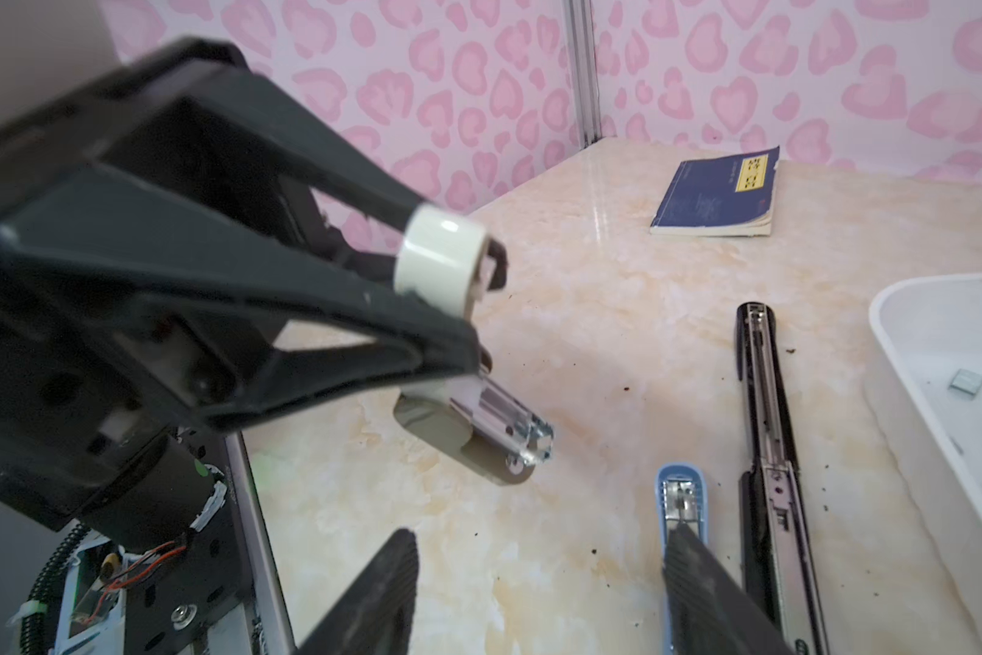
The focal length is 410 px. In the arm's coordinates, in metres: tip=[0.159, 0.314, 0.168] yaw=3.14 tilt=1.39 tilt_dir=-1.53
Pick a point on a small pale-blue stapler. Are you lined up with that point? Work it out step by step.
Small pale-blue stapler: pixel (682, 493)
Where the gripper would land if lowered vertically: below the image
Gap right in the image ~ 0.057 m
Gap up in the image ~ 0.081 m
Image right, in the arm's axes = (cos(yaw), sin(yaw)) = (cos(3.14), sin(3.14)) = (-1.000, 0.002)
Image up, in the arm's axes = (-sin(yaw), cos(yaw)) = (-0.002, -1.000)
Move = gap right * image right + gap up * image up = 0.057 * (-1.000, 0.002) + 0.081 * (-0.002, -1.000) = (-0.057, -0.081) m
Target = tip + move = (0.159, 0.314) + (-0.057, -0.081) = (0.102, 0.233) m
Length of the move = sqrt((-0.057)**2 + (-0.081)**2) = 0.099 m
Lined up (within 0.02 m)? 0.099 >= 0.02, so no
